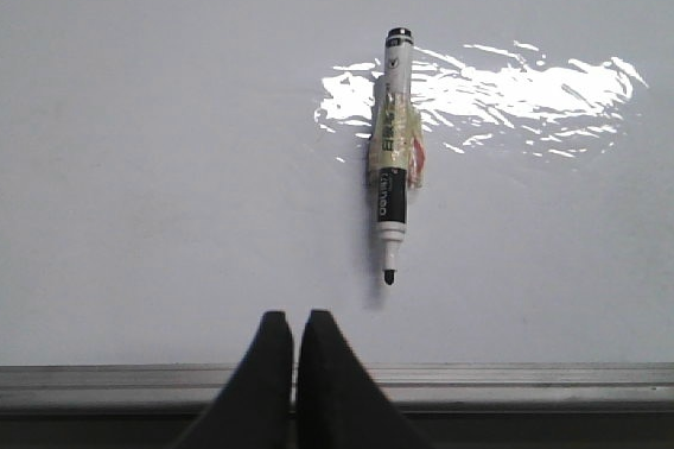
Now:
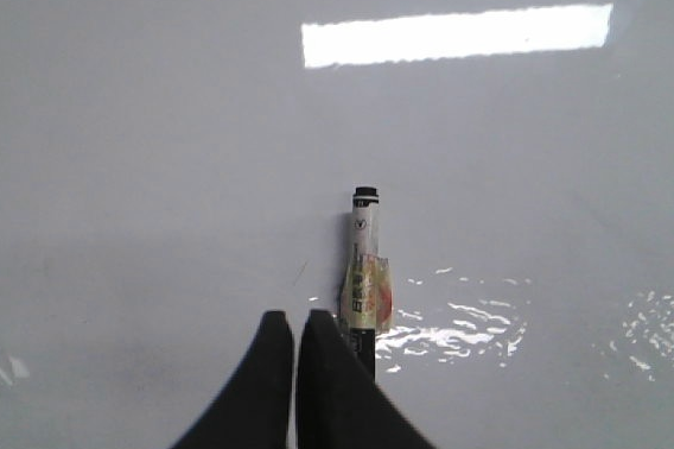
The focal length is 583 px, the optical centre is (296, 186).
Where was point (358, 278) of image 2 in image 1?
[390, 116]
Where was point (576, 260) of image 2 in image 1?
[625, 129]
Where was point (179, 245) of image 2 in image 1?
[199, 96]
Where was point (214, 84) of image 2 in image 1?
out of view
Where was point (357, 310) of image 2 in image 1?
[388, 149]
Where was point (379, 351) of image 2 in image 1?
[410, 209]
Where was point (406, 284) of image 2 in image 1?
[440, 145]
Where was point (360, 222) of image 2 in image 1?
[392, 61]
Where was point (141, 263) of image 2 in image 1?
[158, 111]
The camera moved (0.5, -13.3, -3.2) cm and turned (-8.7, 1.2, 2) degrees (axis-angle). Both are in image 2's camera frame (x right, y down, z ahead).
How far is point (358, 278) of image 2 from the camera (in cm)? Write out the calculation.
In image 1: (390, 116)
Lens distortion: small
With the camera's turn undone = (390, 116) rotated by (8.7, -1.2, -2) degrees = (376, 21)
Parallax in y = 21 - 278 = -257 px
Pixels from centre = 21 - 186 = -165 px
Depth = (focal length * move down - pixels from centre * move ahead) / parallax = (583 * (-13.3) - (-165) * (-3.2)) / (-257) = (-7753.9 - 528) / (-257) = -8281.9 / (-257) = 32.2 cm
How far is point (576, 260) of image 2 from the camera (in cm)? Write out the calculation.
In image 1: (625, 129)
Lens distortion: small
With the camera's turn undone = (625, 129) rotated by (8.7, -1.2, -2) degrees = (614, 27)
Parallax in y = 27 - 260 = -233 px
Pixels from centre = 27 - 186 = -159 px
Depth = (focal length * move down - pixels from centre * move ahead) / parallax = (583 * (-13.3) - (-159) * (-3.2)) / (-233) = (-7753.9 - 508.8) / (-233) = -8262.7 / (-233) = 35.5 cm
